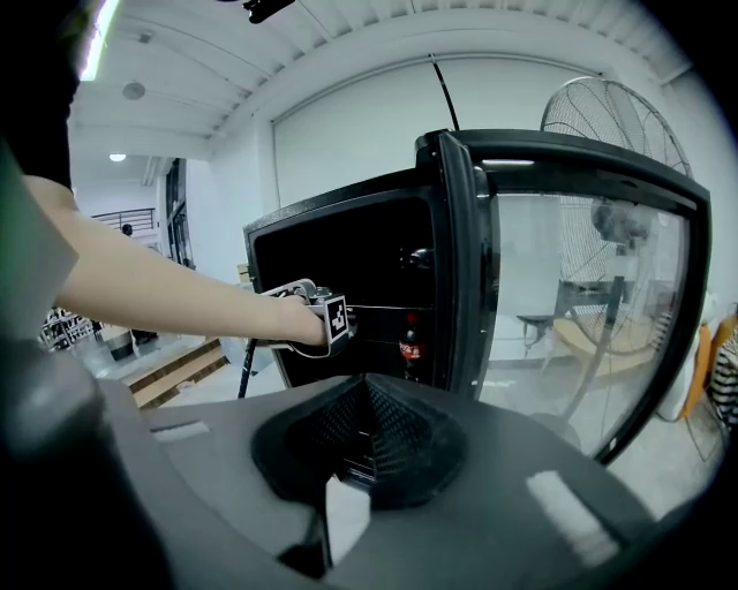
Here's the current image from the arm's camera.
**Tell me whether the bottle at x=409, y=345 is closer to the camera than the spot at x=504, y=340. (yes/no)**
Yes

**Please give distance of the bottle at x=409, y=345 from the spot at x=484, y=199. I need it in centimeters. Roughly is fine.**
30 cm

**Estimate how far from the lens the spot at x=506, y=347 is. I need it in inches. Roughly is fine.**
40 in

